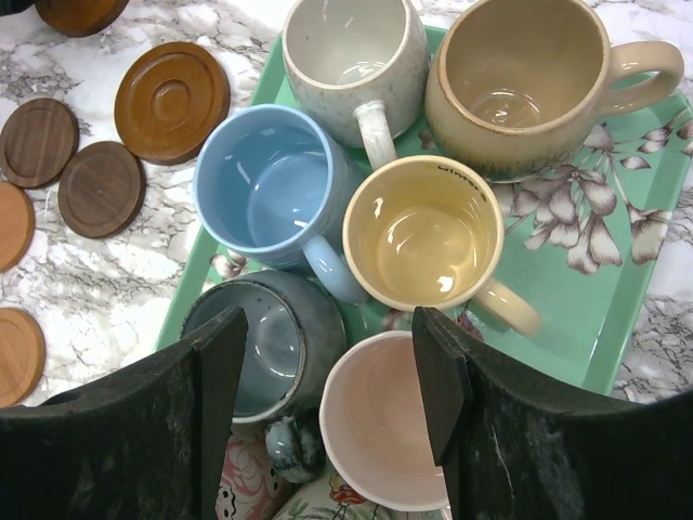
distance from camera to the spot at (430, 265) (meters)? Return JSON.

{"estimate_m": 0.30}

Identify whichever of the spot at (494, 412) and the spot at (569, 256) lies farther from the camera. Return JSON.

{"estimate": "spot at (569, 256)"}

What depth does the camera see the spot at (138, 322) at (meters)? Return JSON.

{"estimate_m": 0.36}

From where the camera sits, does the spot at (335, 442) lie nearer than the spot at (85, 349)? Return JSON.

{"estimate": true}

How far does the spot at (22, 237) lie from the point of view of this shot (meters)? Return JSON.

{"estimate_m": 0.39}

